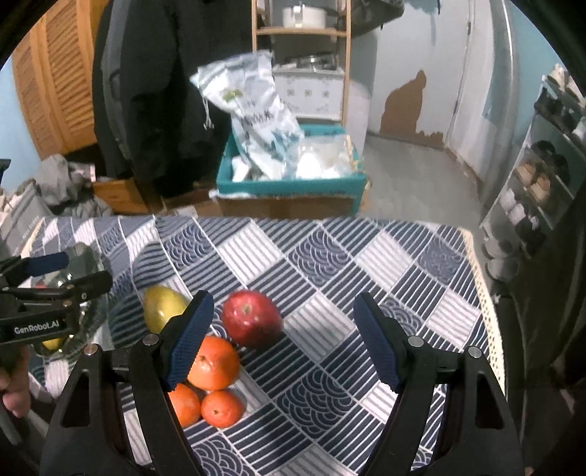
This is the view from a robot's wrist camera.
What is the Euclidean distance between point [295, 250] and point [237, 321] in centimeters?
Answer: about 14.5 cm
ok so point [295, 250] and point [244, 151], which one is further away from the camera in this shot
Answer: point [244, 151]
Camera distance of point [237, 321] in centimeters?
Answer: about 23.0 cm
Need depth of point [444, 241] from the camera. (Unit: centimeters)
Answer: about 31.9 cm
